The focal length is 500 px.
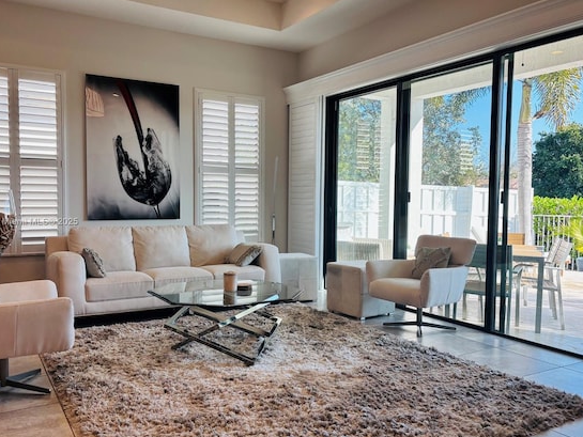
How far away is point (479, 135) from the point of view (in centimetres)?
459

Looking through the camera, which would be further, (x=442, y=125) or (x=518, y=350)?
(x=442, y=125)

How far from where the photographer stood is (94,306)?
4319 mm

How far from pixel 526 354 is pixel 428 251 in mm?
1258

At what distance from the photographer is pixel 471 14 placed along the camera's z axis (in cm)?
438

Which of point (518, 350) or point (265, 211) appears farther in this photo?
point (265, 211)

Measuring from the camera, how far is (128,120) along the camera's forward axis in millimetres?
5577

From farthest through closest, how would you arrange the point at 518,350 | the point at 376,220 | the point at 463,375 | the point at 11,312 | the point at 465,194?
the point at 376,220, the point at 465,194, the point at 518,350, the point at 463,375, the point at 11,312

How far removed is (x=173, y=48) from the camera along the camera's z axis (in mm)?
5872

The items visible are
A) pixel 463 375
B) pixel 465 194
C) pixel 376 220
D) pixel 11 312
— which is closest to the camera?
pixel 11 312

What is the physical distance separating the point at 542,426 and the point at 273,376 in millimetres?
1504

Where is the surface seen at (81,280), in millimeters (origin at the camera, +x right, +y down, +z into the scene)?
(-1817, 537, 4283)

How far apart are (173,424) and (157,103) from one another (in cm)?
417

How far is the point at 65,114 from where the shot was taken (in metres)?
5.27

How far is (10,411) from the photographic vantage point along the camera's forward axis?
266 centimetres

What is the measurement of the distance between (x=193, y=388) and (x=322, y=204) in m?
3.80

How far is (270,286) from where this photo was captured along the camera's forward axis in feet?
13.3

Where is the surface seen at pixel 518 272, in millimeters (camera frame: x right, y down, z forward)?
(1937, 466, 4287)

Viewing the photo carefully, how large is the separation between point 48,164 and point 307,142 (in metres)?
3.04

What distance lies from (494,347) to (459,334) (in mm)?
401

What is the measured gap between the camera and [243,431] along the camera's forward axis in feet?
7.81

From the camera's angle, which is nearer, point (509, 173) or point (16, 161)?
point (509, 173)

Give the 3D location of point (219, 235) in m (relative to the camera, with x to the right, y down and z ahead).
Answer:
(-0.81, 0.19, 5.58)
